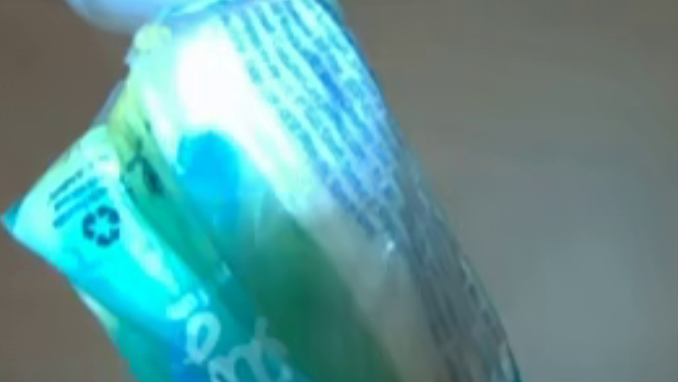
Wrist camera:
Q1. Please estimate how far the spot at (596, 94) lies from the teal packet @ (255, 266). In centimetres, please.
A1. approx. 32 centimetres

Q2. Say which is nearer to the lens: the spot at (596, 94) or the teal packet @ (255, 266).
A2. the teal packet @ (255, 266)

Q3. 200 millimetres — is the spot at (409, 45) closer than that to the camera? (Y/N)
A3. N

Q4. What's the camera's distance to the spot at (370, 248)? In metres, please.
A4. approx. 0.09 metres

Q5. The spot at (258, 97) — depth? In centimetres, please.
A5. approx. 9 centimetres

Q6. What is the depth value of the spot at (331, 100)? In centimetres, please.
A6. approx. 9 centimetres

